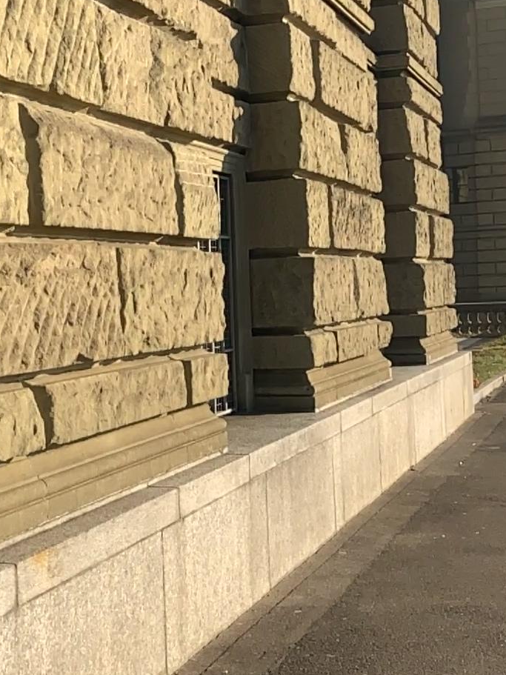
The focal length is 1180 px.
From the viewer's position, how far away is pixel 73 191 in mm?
4342

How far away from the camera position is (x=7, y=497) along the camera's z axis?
13.0ft

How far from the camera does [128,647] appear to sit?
14.1 ft

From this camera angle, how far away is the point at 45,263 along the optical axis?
415cm
